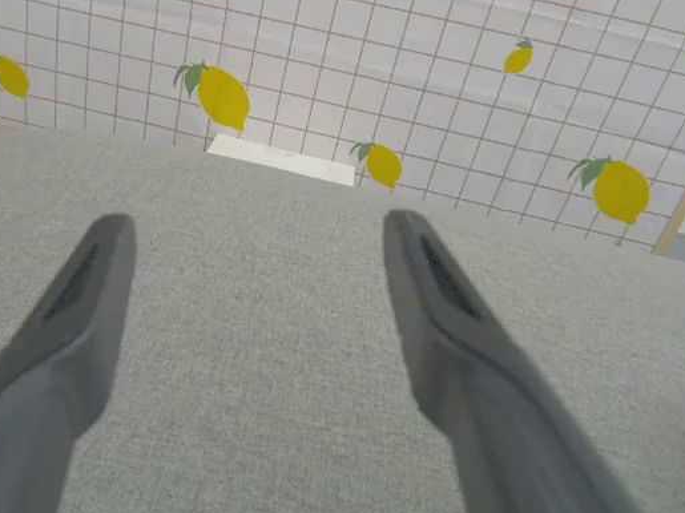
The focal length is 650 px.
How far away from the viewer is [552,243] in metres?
0.468

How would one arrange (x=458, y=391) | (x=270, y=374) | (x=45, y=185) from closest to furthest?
(x=458, y=391), (x=270, y=374), (x=45, y=185)

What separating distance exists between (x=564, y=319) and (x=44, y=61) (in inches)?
33.86

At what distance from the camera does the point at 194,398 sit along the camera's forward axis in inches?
10.89

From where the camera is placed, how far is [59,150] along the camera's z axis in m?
0.429

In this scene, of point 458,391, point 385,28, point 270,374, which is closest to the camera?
point 458,391

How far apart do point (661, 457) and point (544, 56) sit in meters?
0.703

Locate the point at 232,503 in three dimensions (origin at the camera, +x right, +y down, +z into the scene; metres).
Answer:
(-0.041, 0.089, 0.244)

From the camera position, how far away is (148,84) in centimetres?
94.6

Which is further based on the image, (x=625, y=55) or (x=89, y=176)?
(x=625, y=55)

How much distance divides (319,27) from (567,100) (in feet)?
1.158

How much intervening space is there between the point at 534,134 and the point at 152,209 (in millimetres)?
709

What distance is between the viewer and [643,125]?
0.952 metres

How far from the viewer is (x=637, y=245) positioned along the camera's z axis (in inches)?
41.42

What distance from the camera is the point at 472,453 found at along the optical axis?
10.1cm

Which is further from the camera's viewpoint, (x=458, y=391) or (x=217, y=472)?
(x=217, y=472)

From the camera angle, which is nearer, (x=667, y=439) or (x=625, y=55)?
(x=667, y=439)

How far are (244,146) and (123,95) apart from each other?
0.207 meters

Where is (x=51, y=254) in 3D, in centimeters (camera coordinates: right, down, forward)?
(-15.4, 0.0, 33.0)

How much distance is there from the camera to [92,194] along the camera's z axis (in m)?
0.390

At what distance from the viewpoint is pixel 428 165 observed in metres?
1.001

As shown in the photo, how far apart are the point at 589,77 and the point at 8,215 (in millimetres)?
800

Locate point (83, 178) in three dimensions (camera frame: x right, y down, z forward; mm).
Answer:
(-168, -50, 402)
